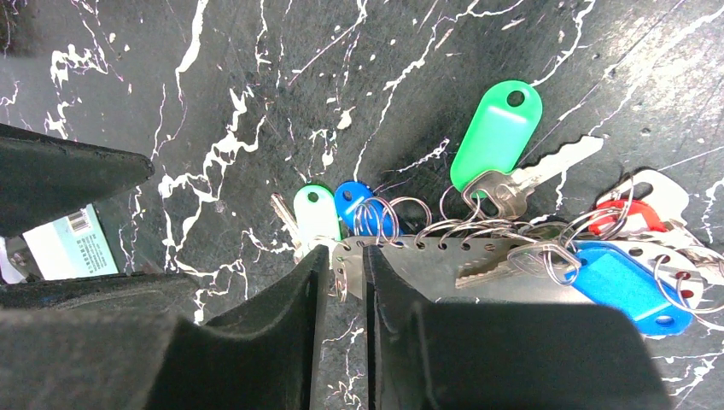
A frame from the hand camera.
If someone looks at a mirrored copy of this photo, which side, left or right, should they search for the blue tag at (x=614, y=281)? left
If the red tag at (x=639, y=207) should be pushed toward the green key at (x=504, y=123), do the fingers go on its left or right side in the camera image? right
If this photo were flipped vertically, top to bottom, would the green key at (x=504, y=123) be on the left or right side of the blue tag at (x=614, y=281)? left
Which way should the camera pan to bring the red tag at (x=639, y=207) to the centre of the view, left or right? right
Measuring distance in pixels from the image's bottom edge, which of the red tag at (x=639, y=207) or the green key at (x=504, y=123) is farther? the green key
